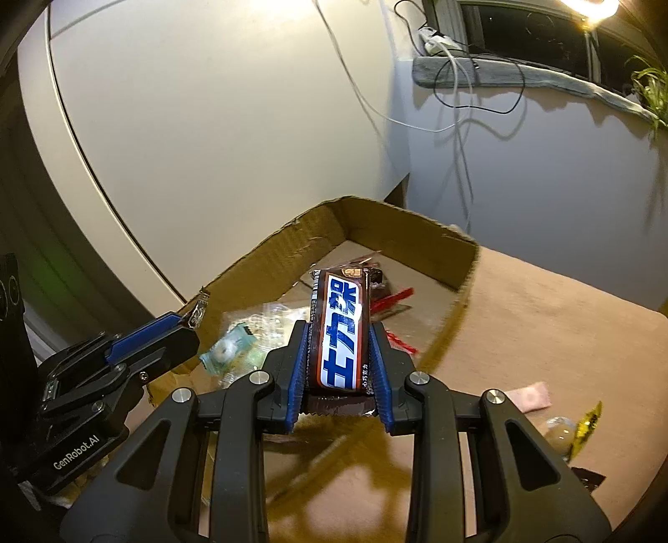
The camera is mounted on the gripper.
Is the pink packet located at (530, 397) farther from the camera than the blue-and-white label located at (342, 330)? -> Yes.
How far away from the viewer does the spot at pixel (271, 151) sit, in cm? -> Estimated at 32.1 centimeters.
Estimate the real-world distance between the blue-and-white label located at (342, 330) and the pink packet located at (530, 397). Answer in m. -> Approximately 0.161 meters.
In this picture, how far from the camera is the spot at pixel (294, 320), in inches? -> Somewhere near 7.8 inches.
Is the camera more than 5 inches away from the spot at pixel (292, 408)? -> No.
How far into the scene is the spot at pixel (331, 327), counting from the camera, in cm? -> It's about 11.1 centimeters away.
